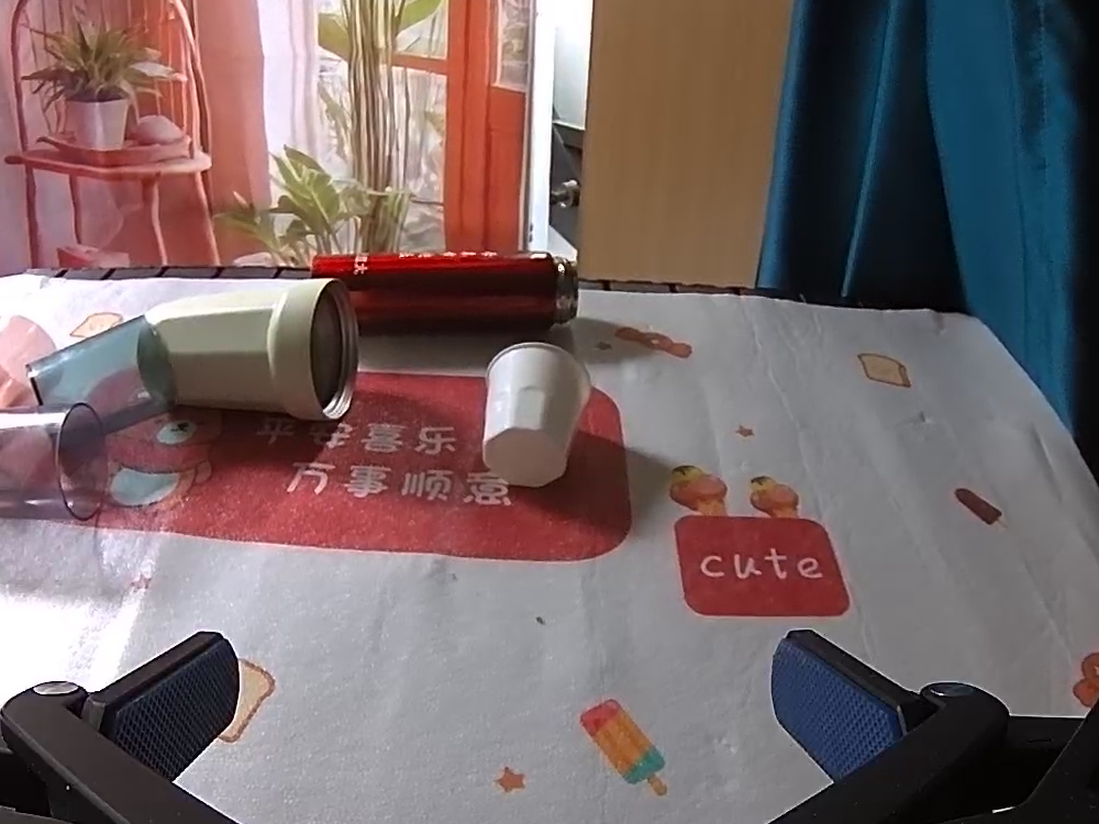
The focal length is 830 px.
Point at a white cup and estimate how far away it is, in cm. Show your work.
Location: (541, 387)
Endpoints: (532, 485), (541, 342)
Span in pixels = sqrt((541 - 532)^2 + (485 - 342)^2) = 143 px
Real span ≈ 8.6 cm
Distance = focal length * real span / span in pixels = 830 * 8.6 / 143 = 49.9 cm
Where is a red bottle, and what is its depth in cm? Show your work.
Location: (400, 288)
Endpoints: (444, 252), (445, 330)
Span in pixels = sqrt((445 - 444)^2 + (330 - 252)^2) = 78 px
Real span ≈ 5.8 cm
Distance = focal length * real span / span in pixels = 830 * 5.8 / 78 = 61.7 cm
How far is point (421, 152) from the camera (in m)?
1.025
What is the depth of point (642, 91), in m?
0.856
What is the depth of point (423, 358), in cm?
58.8
